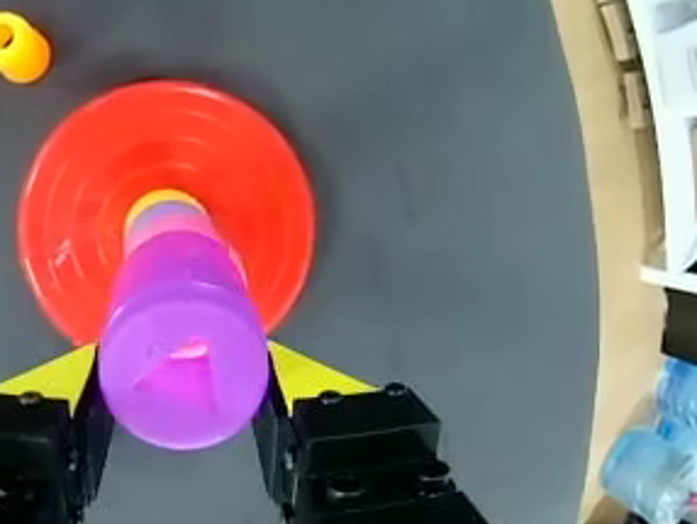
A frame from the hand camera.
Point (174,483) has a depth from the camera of 0.32 m.
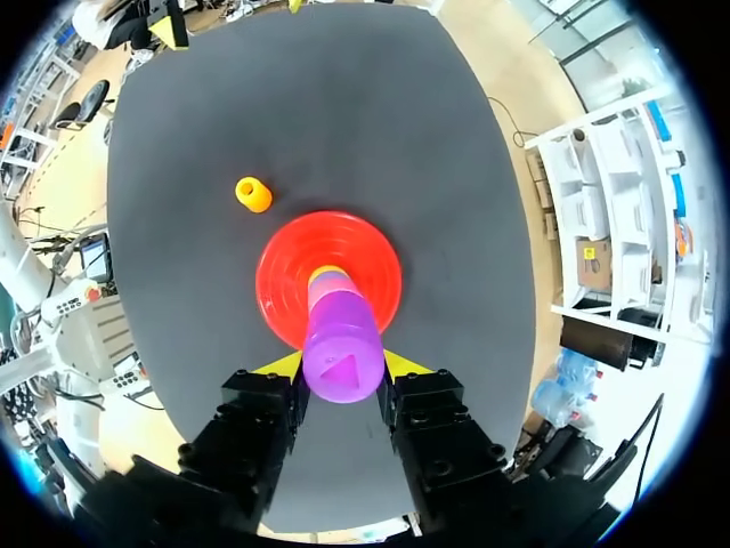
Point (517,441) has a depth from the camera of 0.38 m.
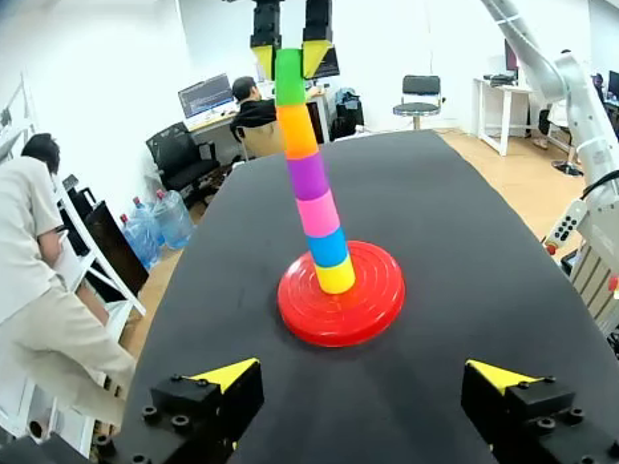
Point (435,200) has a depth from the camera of 0.51 m.
